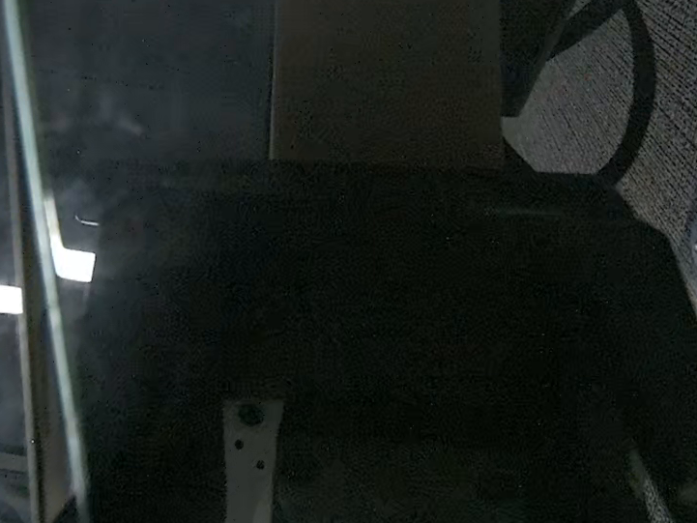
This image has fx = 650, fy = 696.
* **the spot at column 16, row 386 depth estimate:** 9.5 cm.
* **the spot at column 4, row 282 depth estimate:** 8.7 cm.
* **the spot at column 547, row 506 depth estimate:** 8.5 cm.
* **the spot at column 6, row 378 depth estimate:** 9.4 cm.
